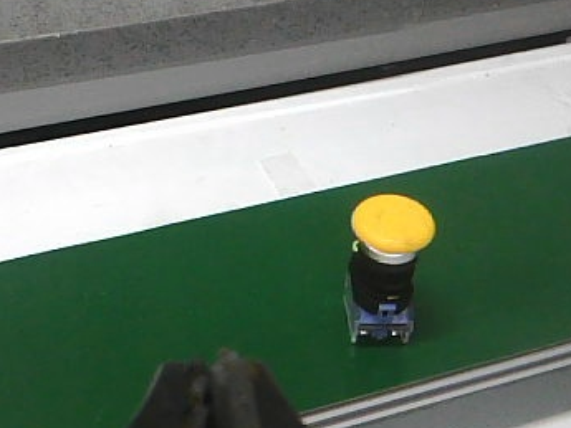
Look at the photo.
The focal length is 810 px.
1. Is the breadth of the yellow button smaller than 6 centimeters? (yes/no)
Yes.
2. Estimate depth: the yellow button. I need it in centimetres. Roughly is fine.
38 centimeters.
